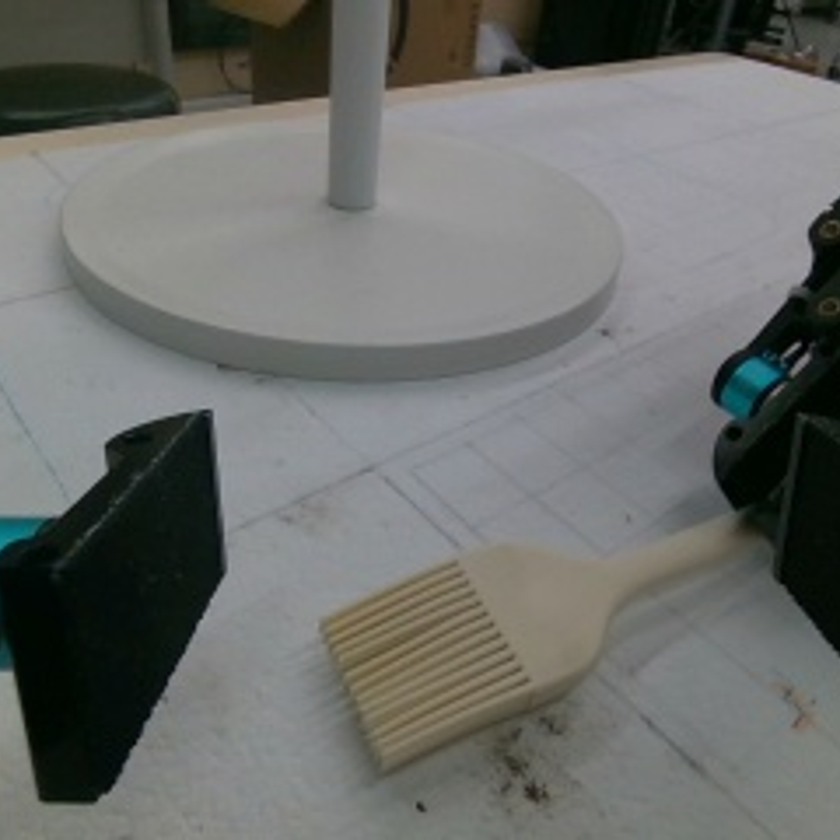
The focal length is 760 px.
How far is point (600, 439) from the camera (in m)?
0.211
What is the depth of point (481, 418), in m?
0.212
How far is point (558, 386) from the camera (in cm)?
22.8
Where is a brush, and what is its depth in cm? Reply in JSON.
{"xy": [460, 649], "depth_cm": 13.9}
